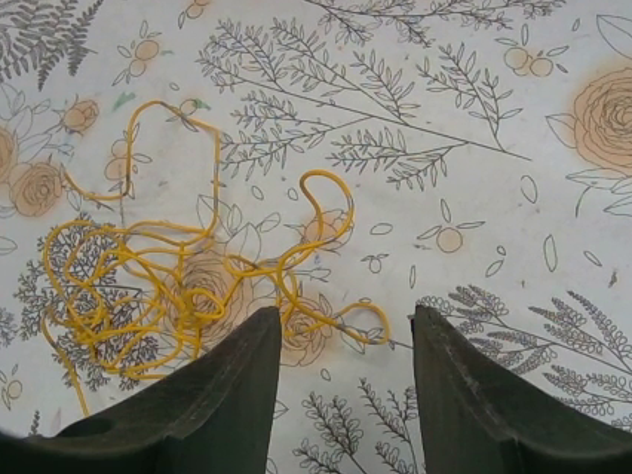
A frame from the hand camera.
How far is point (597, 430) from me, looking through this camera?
72 millimeters
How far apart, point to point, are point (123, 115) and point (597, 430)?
250 millimeters
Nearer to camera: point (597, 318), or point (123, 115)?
point (597, 318)
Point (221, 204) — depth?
242 millimeters
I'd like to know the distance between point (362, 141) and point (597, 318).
108 millimeters
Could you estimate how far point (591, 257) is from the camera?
190 millimeters
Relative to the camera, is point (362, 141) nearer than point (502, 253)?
no
